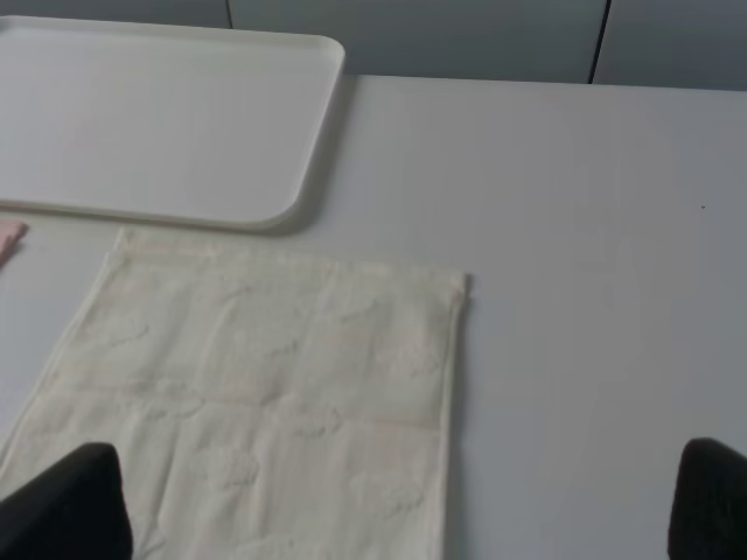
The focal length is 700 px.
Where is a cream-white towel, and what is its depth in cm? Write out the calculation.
Location: (270, 398)
Opposite edges: (39, 385), (448, 423)
Apparent span = √((448 − 39)² + (423 − 385)²) = 411 px
Physical span ≈ 25.1 cm
Distance = focal length × physical span ÷ apparent span = 700 × 25.1 ÷ 411 = 42.7 cm
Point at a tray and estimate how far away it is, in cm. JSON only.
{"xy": [176, 117], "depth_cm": 62.1}
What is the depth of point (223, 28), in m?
0.76
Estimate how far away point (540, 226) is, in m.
0.53
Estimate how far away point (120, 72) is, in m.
0.67
